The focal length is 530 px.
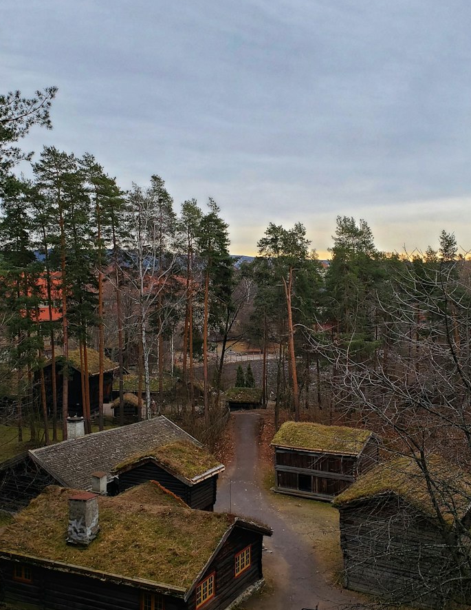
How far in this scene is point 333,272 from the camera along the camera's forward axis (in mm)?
43512

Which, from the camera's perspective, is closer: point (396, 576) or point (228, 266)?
point (396, 576)

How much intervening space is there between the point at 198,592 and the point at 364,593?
24.3 ft

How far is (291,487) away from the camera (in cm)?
3208

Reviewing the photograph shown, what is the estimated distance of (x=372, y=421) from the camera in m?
22.1

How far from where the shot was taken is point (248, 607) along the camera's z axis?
18462 millimetres

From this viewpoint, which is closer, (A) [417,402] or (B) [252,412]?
(A) [417,402]

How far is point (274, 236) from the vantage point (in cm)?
4279

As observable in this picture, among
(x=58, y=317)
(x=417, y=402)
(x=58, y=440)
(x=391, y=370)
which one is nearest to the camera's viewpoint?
(x=417, y=402)

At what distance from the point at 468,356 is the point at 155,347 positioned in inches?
1934

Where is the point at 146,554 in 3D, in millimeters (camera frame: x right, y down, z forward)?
(-2816, 7922, 16584)

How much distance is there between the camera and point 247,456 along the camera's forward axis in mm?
38331

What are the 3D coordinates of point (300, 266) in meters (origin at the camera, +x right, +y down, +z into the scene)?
(4.97, -2.95, 41.24)

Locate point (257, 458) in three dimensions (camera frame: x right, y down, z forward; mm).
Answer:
(1590, 11106, 38017)

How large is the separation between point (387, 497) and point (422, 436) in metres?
10.7

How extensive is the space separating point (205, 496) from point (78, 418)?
8508mm

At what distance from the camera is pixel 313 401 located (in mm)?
51693

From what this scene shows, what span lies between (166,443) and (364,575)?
12.4 meters

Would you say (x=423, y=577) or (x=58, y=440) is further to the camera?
(x=58, y=440)

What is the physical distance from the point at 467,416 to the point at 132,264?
97.7ft

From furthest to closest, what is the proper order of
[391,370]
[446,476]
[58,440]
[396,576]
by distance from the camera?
1. [58,440]
2. [396,576]
3. [391,370]
4. [446,476]

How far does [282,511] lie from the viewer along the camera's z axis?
1148 inches

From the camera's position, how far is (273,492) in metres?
32.3
